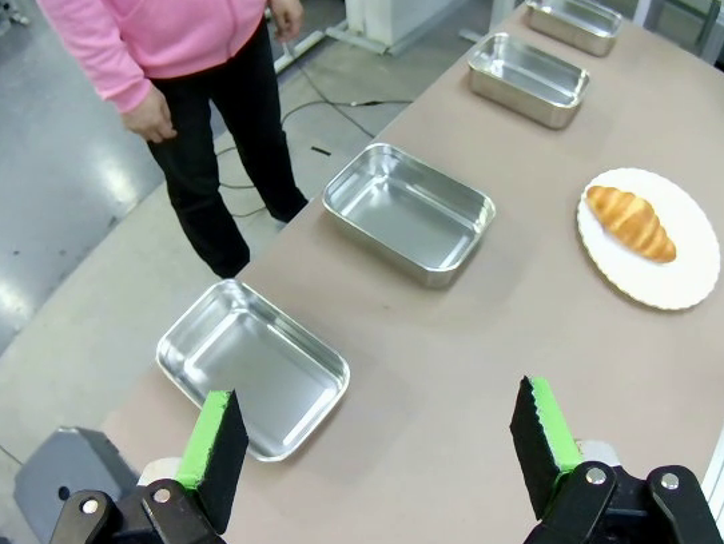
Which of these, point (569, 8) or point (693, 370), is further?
point (569, 8)

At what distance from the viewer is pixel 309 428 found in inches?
17.60

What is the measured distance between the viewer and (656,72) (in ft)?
2.51

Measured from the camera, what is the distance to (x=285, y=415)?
1.610 feet

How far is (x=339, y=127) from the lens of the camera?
1.99 meters

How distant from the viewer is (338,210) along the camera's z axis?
1.958 feet

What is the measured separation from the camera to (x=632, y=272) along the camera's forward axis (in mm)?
547

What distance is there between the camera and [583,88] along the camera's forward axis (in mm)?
673

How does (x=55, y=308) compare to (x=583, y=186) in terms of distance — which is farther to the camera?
(x=55, y=308)

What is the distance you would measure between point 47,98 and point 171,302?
5.969 feet

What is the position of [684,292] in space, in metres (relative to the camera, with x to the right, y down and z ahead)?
(0.414, 0.026, 0.526)

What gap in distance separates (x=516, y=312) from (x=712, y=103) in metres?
0.65

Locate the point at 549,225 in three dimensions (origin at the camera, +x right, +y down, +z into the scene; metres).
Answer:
(0.245, -0.060, 0.598)

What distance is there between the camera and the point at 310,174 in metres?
1.87

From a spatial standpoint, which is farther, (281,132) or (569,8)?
(281,132)

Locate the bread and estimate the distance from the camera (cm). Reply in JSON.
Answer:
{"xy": [633, 222], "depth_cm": 54.3}

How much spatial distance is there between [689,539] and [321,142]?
1.99 meters

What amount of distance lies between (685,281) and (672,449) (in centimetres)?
22.0
